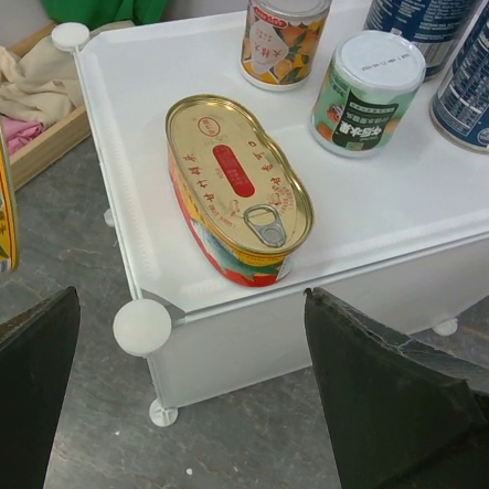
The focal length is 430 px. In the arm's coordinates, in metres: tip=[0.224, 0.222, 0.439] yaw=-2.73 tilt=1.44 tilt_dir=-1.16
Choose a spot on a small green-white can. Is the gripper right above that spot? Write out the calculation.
Small green-white can: pixel (373, 81)
Where the gripper would land: (191, 456)
Gap right in the picture ≈ 0.124 m
Gap up in the picture ≈ 0.190 m
Picture right, in the arm's axes = (cos(yaw), sin(yaw)) = (cos(-2.73), sin(-2.73)) = (-0.916, -0.400)
Picture up, in the arm's axes = (-sin(yaw), cos(yaw)) = (0.400, -0.916)
Move = gap right × picture right + gap up × picture up = 0.124 × (-0.916, -0.400) + 0.190 × (0.400, -0.916) = (-0.038, -0.224) m
Target = tip + move = (0.224, 0.222) + (-0.038, -0.224) = (0.186, -0.002) m
Distance to move = √((-0.038)² + (-0.224)²) = 0.227 m
Lined up (within 0.02 m)? 0.227 ≥ 0.02, so no
